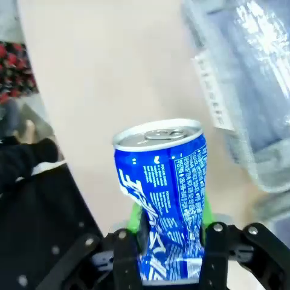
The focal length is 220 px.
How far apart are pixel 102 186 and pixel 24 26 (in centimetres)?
39.3

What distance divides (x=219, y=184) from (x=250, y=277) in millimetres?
248

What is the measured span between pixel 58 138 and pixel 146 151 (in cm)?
37.3

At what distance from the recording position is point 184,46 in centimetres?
31.3

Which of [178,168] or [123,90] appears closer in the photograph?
[178,168]

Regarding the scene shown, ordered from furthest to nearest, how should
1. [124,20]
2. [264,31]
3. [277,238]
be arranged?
[124,20] > [264,31] > [277,238]

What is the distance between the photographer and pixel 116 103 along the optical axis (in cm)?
37.1

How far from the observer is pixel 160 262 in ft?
0.404

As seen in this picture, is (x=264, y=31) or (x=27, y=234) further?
(x=27, y=234)

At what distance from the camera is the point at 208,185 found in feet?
1.181

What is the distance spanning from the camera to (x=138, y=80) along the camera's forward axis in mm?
349

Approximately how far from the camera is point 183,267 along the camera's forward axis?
0.120 metres

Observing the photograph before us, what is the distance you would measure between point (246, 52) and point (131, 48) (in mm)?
182

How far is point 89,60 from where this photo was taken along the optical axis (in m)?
0.365

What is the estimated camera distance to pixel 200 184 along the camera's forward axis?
110 mm

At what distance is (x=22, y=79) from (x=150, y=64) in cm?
86.8

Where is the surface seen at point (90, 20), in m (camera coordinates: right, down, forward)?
(-0.101, -0.224, 0.344)

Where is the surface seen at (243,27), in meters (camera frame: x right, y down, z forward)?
(0.143, -0.177, 0.272)

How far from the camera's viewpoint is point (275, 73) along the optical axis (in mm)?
276

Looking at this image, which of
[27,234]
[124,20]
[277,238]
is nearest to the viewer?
[277,238]

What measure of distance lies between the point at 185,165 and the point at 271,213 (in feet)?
0.909

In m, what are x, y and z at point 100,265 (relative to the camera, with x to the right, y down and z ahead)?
(-0.024, 0.062, 0.100)
